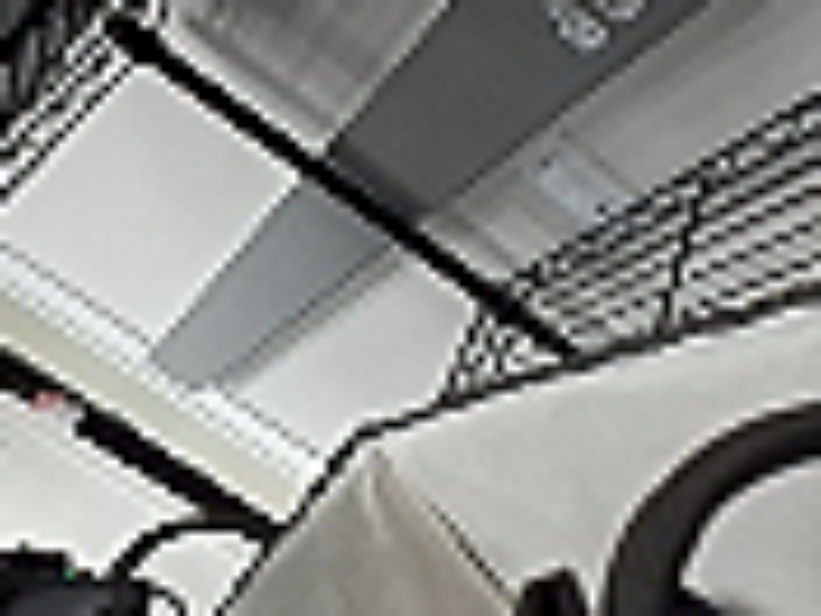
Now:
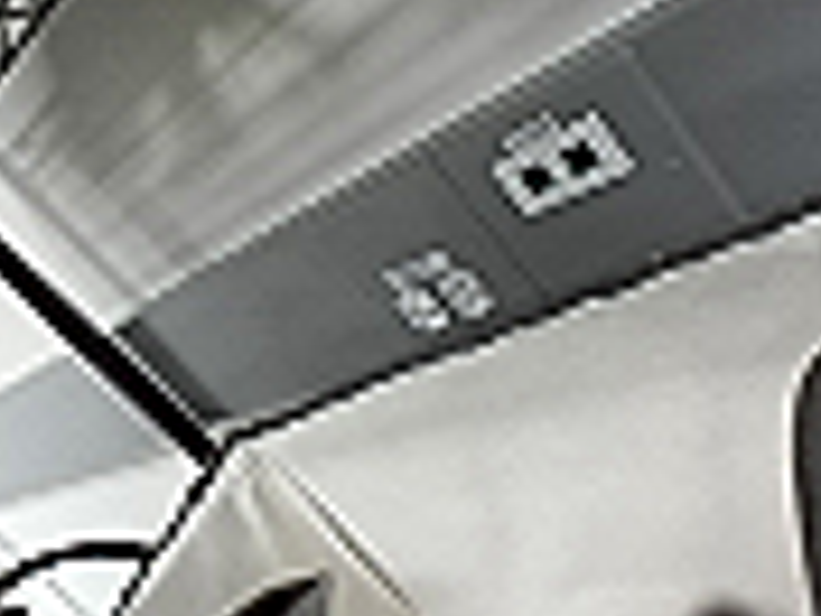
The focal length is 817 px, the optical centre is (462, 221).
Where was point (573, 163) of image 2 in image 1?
out of view
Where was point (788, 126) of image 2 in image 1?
out of view
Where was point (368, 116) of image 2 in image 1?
out of view
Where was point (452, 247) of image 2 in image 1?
out of view
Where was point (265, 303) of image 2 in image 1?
[446, 81]
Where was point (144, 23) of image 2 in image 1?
out of view
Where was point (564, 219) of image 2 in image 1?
out of view
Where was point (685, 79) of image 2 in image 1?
out of view
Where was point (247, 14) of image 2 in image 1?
out of view
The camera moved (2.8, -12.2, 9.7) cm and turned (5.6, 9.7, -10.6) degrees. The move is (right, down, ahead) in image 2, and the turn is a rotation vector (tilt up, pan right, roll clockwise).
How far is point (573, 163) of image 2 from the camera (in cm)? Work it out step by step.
Same point in image 1: out of view, so can't triangulate
Estimated depth ≈ 38.4 cm
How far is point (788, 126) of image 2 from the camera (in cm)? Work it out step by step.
Same point in image 1: out of view, so can't triangulate
Estimated depth ≈ 32.8 cm
